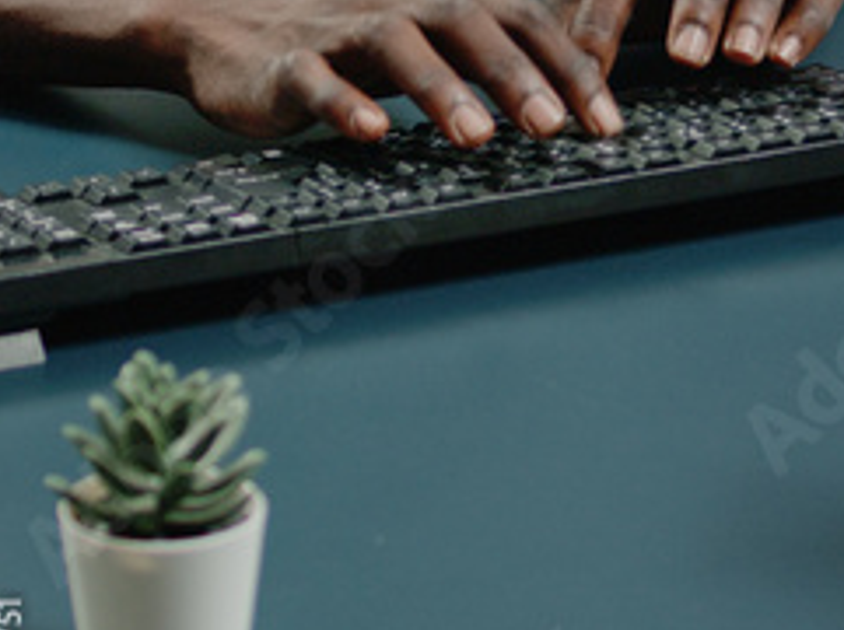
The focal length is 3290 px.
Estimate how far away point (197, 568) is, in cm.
114.4
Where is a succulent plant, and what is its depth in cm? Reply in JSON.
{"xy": [162, 453], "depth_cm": 114.2}
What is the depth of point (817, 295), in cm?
145.3
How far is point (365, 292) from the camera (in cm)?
146.9
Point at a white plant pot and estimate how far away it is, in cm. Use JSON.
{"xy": [166, 610], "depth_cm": 114.3}
